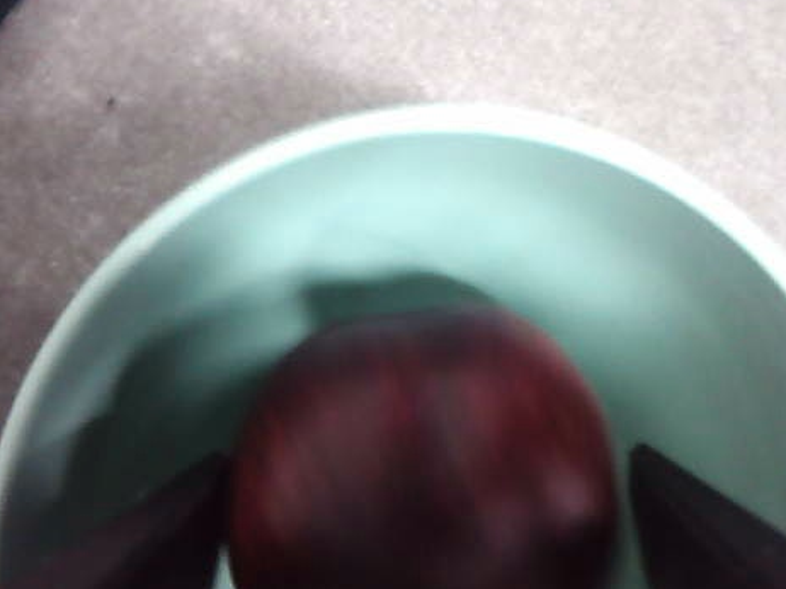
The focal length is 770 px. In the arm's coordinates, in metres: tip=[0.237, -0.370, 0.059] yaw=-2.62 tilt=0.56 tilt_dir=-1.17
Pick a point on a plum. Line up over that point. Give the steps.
Plum: at (424, 492)
Where the gripper would land: (439, 471)
Gap right in the image ≈ -0.004 m
Gap up in the image ≈ -0.001 m
Image right, in the arm's axes = (cos(yaw), sin(yaw)) = (cos(-2.62), sin(-2.62)) = (-0.867, -0.498)
Image up, in the arm's axes = (-sin(yaw), cos(yaw)) = (0.498, -0.867)
Move = gap right * image right + gap up * image up = -0.004 * (-0.867, -0.498) + (-0.001) * (0.498, -0.867) = (0.003, 0.003) m
Target = tip + move = (0.237, -0.370) + (0.003, 0.003) = (0.240, -0.367) m
Distance to move = sqrt(0.003^2 + 0.003^2) = 0.004 m
Already lined up (within 0.02 m)? 0.004 < 0.02, so yes
